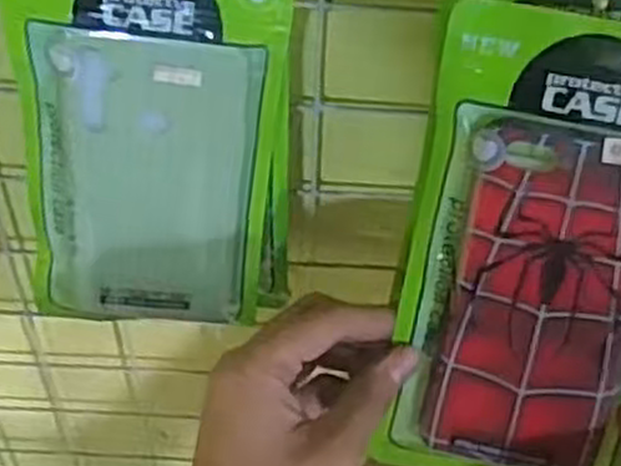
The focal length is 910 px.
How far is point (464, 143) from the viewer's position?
1.120 ft

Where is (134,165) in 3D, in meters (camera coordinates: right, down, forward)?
(-0.079, -0.031, 0.410)

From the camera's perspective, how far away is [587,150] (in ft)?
1.088

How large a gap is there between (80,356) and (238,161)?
262 millimetres

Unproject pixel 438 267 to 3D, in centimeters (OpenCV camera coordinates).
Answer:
(5.2, 1.4, 36.7)

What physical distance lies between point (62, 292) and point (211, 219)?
0.091 meters

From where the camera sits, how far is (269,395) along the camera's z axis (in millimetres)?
358

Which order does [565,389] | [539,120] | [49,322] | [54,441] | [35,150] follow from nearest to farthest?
[539,120], [565,389], [35,150], [49,322], [54,441]

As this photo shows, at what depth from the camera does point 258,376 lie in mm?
361

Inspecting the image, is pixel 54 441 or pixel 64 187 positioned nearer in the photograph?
pixel 64 187

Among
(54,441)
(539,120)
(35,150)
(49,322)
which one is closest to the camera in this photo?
(539,120)

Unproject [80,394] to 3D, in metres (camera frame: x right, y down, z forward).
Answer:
(-0.160, 0.113, 0.645)

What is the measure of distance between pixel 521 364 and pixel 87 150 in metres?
0.209

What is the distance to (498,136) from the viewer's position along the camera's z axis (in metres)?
0.335

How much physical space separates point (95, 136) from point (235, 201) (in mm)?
71

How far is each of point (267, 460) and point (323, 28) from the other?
195 mm

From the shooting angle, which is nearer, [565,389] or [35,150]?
[565,389]

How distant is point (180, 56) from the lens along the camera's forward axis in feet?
1.225

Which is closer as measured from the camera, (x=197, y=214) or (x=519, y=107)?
(x=519, y=107)

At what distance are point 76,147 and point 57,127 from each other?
12mm

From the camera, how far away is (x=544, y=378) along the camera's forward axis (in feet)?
1.220

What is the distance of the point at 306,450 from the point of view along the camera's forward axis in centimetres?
34.7

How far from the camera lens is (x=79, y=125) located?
39.5cm
